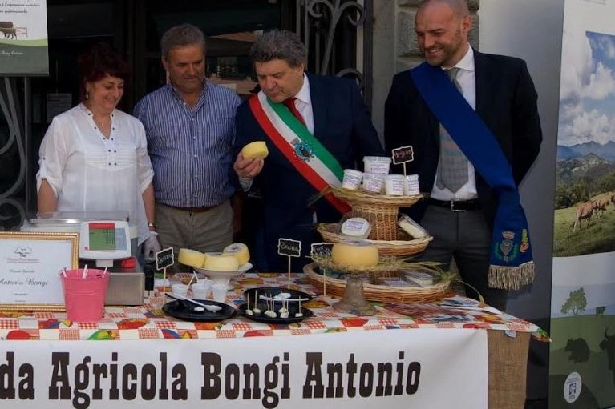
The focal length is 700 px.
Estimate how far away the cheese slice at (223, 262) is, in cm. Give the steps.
Opposite edges: (204, 262), (238, 262)
Actual span: about 10.6 cm
Apparent span = 238 - 204 = 34 px
Depth = focal length * actual span / apparent span = 700 * 10.6 / 34 = 218.2 cm
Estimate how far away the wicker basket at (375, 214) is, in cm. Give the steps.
Opposite edges: (333, 193), (421, 198)
Actual span: about 27.4 cm
Apparent span = sqrt((421 - 333)^2 + (198 - 193)^2) = 88 px
Depth = focal length * actual span / apparent span = 700 * 27.4 / 88 = 218.0 cm
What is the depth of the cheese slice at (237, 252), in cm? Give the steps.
Opposite edges: (227, 245), (248, 263)
Actual span: about 8.6 cm
Apparent span = sqrt((248 - 227)^2 + (263 - 245)^2) = 28 px
Depth = focal length * actual span / apparent span = 700 * 8.6 / 28 = 215.0 cm
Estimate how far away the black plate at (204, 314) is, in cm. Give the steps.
Opposite edges: (162, 310), (237, 311)
Actual span: about 20.7 cm
Apparent span = sqrt((237 - 162)^2 + (311 - 310)^2) = 75 px
Depth = focal length * actual span / apparent span = 700 * 20.7 / 75 = 193.2 cm
